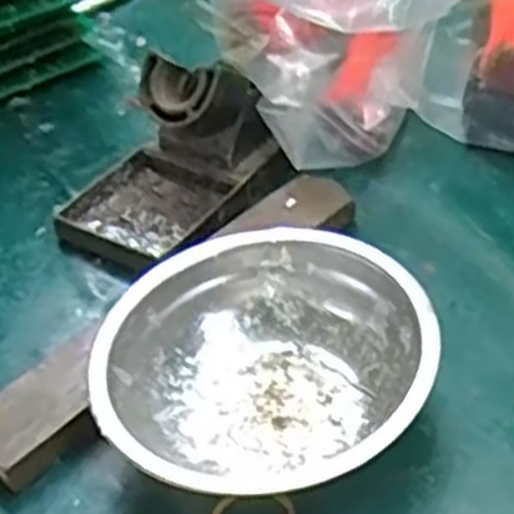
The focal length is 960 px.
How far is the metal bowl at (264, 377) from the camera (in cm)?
37.2
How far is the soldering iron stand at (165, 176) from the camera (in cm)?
46.9
